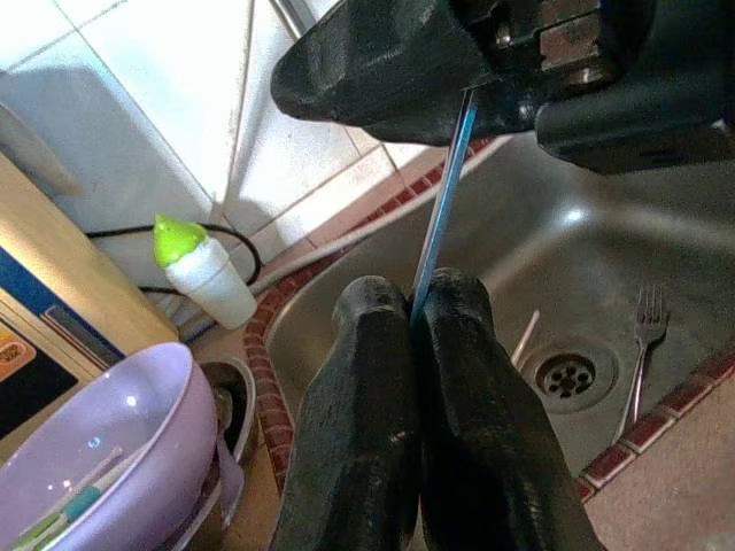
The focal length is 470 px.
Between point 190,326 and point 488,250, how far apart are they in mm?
314

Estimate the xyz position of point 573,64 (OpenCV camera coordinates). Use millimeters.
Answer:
(30, -31, 67)

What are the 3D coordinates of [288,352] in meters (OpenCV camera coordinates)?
(-0.071, 0.066, 0.394)

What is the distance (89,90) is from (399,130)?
1.382 ft

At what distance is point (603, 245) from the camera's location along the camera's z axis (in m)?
0.477

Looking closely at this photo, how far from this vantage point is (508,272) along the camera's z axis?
1.651ft

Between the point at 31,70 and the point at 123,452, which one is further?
the point at 31,70

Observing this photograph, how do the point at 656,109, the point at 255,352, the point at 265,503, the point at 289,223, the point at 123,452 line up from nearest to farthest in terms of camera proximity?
1. the point at 656,109
2. the point at 265,503
3. the point at 123,452
4. the point at 255,352
5. the point at 289,223

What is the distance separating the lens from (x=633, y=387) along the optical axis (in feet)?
1.171

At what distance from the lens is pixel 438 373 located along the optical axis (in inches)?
2.69

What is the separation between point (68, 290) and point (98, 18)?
0.256 metres

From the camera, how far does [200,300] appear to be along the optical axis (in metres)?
0.396

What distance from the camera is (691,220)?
0.419 metres

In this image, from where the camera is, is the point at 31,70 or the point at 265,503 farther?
the point at 31,70

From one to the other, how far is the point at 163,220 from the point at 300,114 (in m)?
0.314

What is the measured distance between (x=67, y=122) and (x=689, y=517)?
50.5 cm

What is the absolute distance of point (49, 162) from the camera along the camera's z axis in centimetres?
41.3

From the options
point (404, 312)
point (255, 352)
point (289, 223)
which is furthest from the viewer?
point (289, 223)

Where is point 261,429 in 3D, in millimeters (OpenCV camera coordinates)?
(-68, 95, 283)

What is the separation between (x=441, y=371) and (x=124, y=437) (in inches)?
11.33

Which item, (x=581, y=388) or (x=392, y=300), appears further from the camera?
(x=581, y=388)

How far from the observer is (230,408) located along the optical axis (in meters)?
0.281

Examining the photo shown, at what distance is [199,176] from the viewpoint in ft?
1.516
